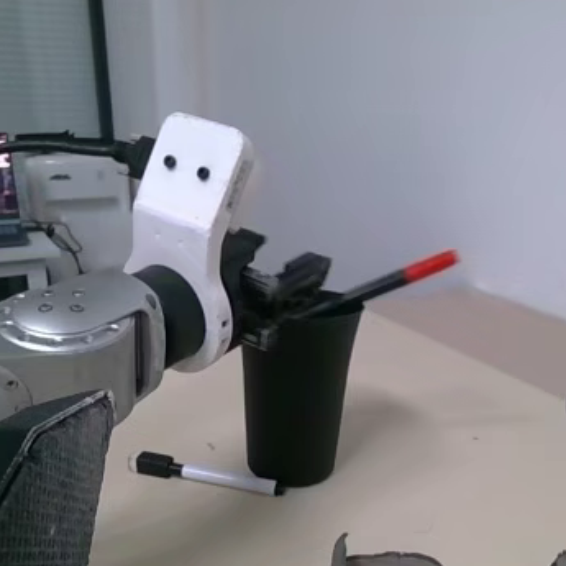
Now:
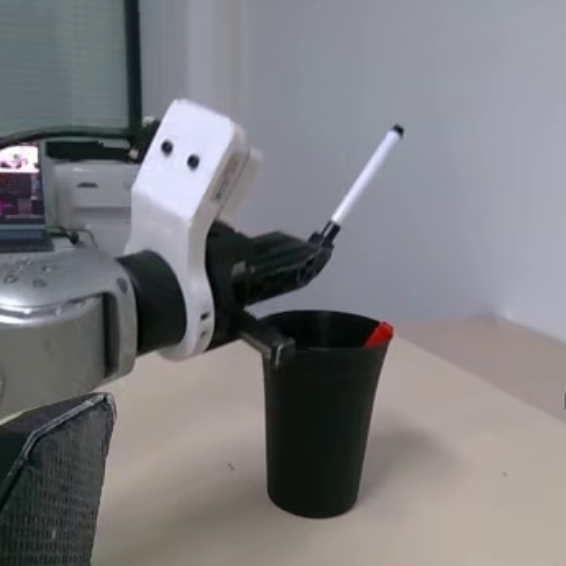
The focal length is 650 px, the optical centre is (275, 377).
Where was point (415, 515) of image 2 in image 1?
[390, 483]
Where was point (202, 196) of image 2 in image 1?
moved
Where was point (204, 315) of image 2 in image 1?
moved
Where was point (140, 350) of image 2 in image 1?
moved
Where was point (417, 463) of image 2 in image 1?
[391, 433]
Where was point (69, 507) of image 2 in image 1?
on the gripper
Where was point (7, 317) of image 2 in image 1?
moved
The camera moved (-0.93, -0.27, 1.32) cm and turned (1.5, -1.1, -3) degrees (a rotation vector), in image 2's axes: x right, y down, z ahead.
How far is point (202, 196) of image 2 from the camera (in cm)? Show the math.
Match in image 1: it moved, so can't triangulate
Depth by eye ≈ 26.5 cm
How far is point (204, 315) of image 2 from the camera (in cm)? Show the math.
Match in image 1: it moved, so can't triangulate
Depth by eye ≈ 29.7 cm
